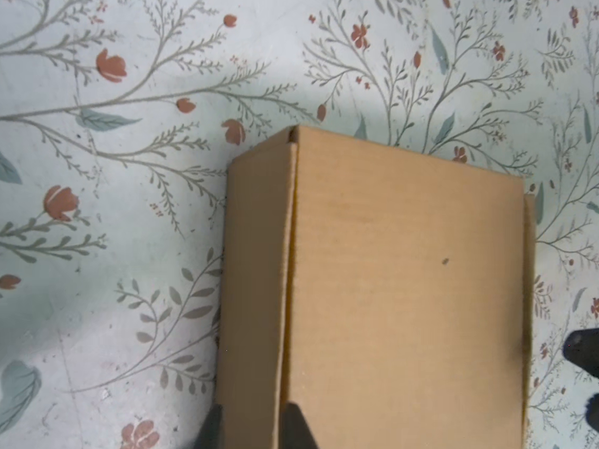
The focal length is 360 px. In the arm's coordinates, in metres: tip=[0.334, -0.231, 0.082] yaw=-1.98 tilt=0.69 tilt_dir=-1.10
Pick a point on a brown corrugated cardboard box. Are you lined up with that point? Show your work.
Brown corrugated cardboard box: at (376, 316)
Going straight down, the gripper lands at: (182, 356)
Error right in the picture ≈ 0.056 m
Error up in the picture ≈ 0.019 m
Picture right, in the arm's axes = (cos(yaw), sin(yaw)) = (cos(-1.98), sin(-1.98)) = (-0.398, -0.917)
Picture up, in the arm's axes = (-sin(yaw), cos(yaw)) = (0.917, -0.398)
Move = error right × picture right + error up × picture up = 0.056 × (-0.398, -0.917) + 0.019 × (0.917, -0.398) = (-0.005, -0.059) m
New position = tip + move = (0.334, -0.231) + (-0.005, -0.059) = (0.329, -0.290) m
Length of the move = √((-0.005)² + (-0.059)²) = 0.059 m
Lined up (within 0.02 m)? 0.059 ≥ 0.02, so no
